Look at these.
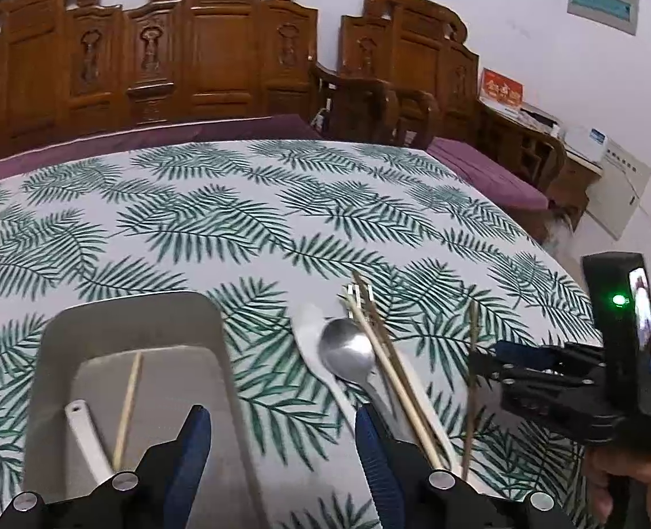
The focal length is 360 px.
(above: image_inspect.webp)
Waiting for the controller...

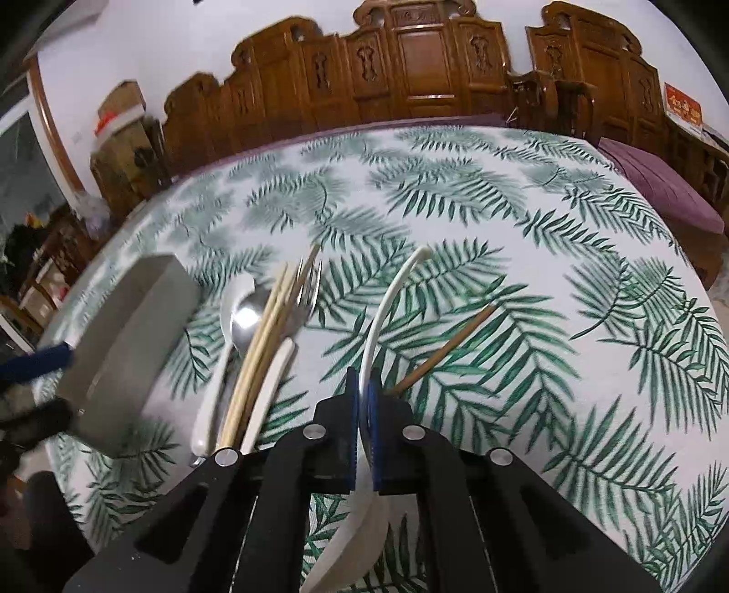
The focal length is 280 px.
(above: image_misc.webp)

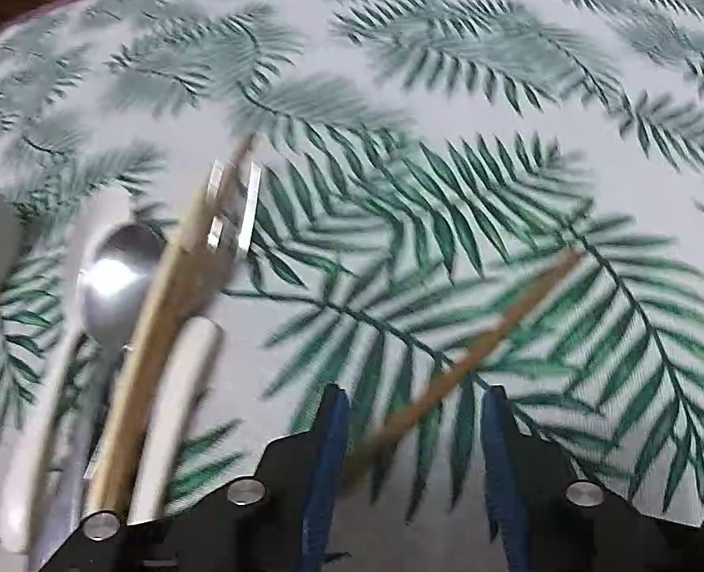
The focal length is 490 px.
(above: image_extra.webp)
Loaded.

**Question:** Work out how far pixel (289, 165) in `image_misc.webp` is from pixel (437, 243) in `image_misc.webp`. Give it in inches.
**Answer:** Just about 15 inches.

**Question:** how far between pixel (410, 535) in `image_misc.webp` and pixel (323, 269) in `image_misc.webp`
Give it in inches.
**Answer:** About 8 inches.

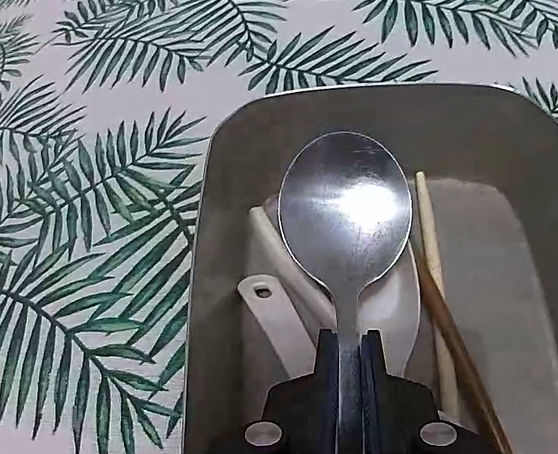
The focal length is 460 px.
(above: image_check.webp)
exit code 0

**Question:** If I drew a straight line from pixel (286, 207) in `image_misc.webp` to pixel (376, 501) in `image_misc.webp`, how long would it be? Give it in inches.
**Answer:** My estimate is 13 inches.

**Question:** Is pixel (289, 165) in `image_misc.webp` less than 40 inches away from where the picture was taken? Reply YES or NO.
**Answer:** YES

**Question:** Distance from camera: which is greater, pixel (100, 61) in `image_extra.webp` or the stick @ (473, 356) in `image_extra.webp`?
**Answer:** Pixel (100, 61) in `image_extra.webp` is the more distant one.

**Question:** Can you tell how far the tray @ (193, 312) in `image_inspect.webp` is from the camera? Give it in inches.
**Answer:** I'd estimate 9 inches.

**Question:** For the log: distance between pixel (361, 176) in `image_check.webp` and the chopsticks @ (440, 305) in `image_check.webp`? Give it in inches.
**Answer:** Looks like 2 inches.

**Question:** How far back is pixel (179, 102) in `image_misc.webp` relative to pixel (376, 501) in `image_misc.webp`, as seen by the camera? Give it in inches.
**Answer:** Around 41 inches deeper.

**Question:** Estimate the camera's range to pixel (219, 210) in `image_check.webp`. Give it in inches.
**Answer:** Looks like 6 inches.

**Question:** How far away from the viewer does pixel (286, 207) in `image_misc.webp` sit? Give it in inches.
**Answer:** It's about 14 inches away.

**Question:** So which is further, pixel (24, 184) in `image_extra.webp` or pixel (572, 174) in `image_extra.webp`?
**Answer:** It's pixel (24, 184) in `image_extra.webp`.

